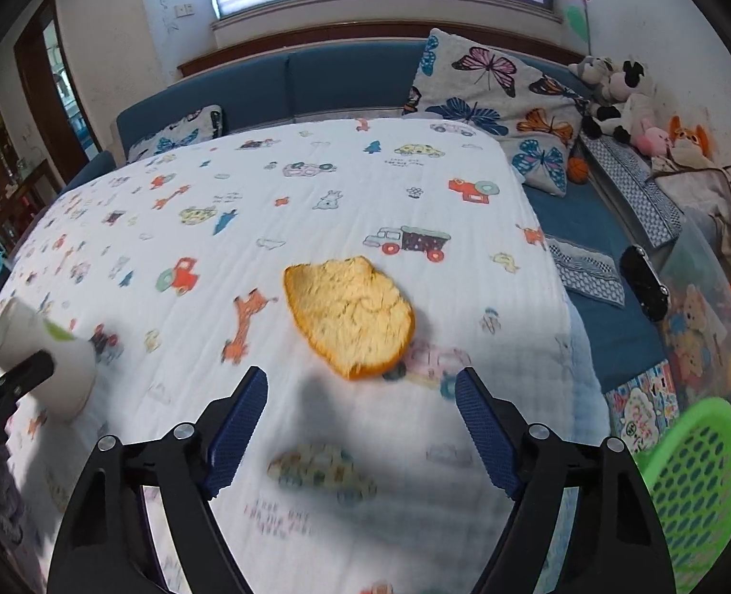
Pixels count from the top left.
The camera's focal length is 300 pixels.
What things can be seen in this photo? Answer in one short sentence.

There is an orange peel on a patterned cloth, a blue sofa with cushions, some stuffed toys, a white cup-like object and a green mesh basket.

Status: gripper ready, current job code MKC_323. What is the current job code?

MKC_323

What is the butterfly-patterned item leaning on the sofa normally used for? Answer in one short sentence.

It is a cushion, used for resting against comfortably.

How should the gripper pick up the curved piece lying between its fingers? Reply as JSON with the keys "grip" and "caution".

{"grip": "close gently on opposite edges", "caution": "it looks thin and could bend or tear, so avoid squeezing hard"}

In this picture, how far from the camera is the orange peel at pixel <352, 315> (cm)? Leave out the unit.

15

